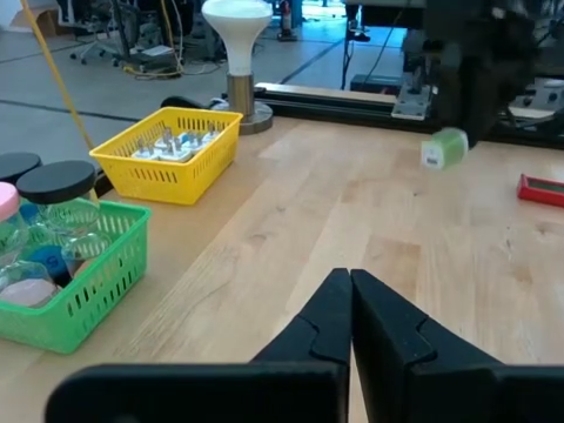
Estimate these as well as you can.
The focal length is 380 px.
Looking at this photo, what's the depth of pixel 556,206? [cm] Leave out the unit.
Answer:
39.1
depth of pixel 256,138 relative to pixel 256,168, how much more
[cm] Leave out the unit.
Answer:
8.2
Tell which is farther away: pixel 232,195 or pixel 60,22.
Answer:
pixel 60,22
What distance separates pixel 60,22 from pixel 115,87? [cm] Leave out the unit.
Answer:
178.2
